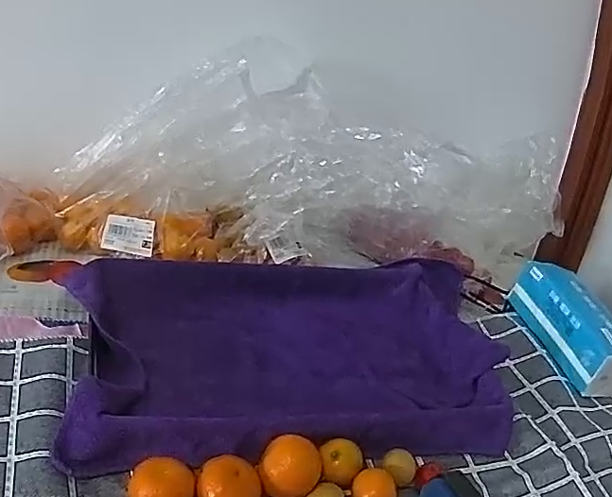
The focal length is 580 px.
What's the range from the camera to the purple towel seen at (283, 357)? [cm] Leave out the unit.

48.1

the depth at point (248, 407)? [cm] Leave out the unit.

41.8

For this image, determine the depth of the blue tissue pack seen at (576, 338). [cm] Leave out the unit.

54.0

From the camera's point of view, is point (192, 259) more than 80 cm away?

no

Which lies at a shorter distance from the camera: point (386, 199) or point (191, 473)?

point (191, 473)

